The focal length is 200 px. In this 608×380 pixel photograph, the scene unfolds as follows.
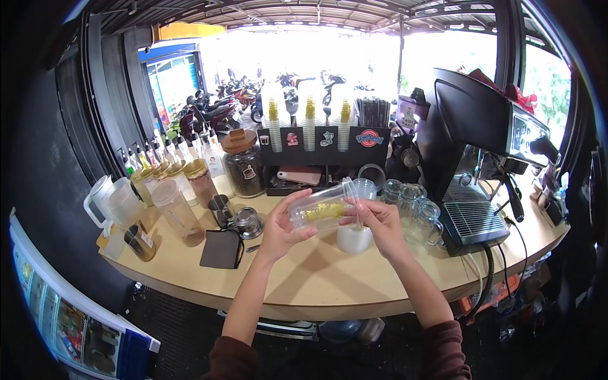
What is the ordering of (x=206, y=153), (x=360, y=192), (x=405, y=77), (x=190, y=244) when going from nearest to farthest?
1. (x=360, y=192)
2. (x=190, y=244)
3. (x=206, y=153)
4. (x=405, y=77)

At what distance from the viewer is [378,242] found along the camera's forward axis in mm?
275

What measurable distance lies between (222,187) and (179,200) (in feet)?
0.630

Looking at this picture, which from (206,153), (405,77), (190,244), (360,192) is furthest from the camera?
(405,77)

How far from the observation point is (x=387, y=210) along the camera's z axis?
10.95 inches

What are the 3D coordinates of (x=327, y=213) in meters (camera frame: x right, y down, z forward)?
(0.030, 0.027, 0.304)

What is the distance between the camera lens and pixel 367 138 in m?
0.549

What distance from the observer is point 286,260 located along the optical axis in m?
0.499

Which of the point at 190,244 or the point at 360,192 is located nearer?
the point at 360,192

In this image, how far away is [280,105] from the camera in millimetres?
530

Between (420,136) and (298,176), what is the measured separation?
46.2 centimetres

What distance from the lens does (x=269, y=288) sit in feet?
1.451

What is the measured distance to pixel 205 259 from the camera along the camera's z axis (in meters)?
0.492

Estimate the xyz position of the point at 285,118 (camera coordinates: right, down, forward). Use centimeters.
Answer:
(-7.1, -24.3, 57.3)

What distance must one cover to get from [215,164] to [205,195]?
5.26 inches

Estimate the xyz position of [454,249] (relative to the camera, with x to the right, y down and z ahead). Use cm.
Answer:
(38.7, 14.1, 39.0)

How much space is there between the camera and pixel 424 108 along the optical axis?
1.477 ft

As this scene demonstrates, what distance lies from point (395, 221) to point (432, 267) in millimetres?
320

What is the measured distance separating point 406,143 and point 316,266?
1.470ft

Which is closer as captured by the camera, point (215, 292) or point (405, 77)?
point (215, 292)

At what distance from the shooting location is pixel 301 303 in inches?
16.24

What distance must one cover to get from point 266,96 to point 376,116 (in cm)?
32.8

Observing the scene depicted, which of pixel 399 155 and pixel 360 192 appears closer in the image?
pixel 360 192
